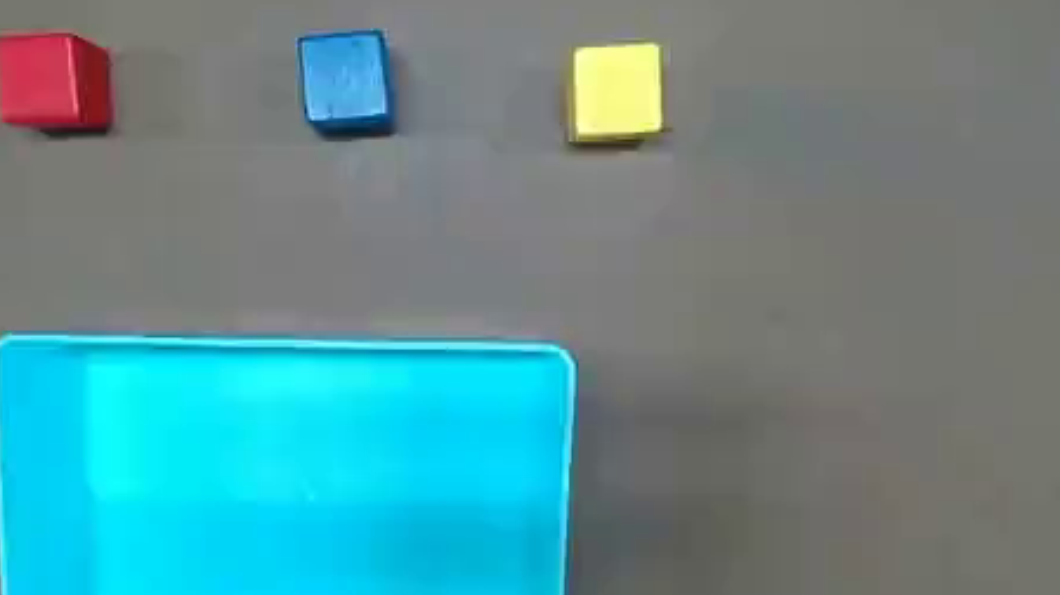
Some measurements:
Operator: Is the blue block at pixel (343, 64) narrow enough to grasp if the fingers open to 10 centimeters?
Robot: yes
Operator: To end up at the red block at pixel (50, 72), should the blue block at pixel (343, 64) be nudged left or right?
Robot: left
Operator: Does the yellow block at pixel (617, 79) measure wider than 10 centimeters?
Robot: no
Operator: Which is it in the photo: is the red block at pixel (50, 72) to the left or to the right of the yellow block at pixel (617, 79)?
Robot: left
